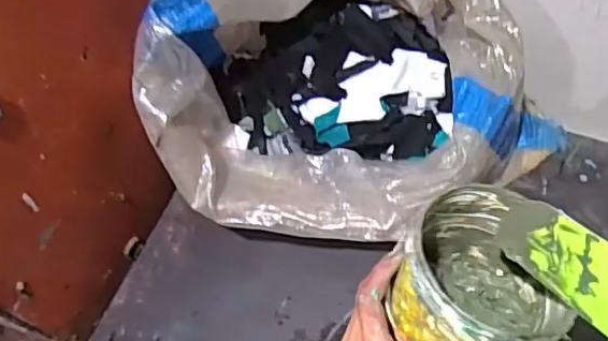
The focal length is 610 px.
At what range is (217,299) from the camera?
759 mm

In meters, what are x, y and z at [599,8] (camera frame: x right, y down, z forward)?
(0.379, -0.208, 0.738)

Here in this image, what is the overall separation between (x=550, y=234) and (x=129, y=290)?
0.562m

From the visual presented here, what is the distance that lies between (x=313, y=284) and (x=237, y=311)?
9.5 cm

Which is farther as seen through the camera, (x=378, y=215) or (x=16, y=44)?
(x=378, y=215)

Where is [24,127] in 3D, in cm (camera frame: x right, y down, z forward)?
(-26.2, -4.1, 63.3)

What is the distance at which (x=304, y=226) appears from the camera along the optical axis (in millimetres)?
689

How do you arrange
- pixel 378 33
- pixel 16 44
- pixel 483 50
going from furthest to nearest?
pixel 378 33
pixel 483 50
pixel 16 44

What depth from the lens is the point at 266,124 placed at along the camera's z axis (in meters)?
0.794

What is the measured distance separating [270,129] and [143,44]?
8.05 inches

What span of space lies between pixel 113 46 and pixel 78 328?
1.156ft

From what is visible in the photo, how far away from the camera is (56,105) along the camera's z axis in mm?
666

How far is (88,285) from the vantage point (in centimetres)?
80.3

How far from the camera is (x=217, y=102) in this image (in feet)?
2.469

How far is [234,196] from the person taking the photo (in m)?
0.711

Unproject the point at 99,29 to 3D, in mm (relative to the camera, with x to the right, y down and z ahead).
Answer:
(-212, -150, 697)

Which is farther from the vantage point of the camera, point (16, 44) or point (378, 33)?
point (378, 33)

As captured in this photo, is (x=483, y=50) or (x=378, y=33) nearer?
(x=483, y=50)

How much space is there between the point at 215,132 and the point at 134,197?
138 mm

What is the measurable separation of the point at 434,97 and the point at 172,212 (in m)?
0.371

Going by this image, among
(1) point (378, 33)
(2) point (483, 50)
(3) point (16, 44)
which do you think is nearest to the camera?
(3) point (16, 44)

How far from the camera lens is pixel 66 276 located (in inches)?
29.87

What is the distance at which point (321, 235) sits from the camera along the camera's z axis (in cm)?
68.6
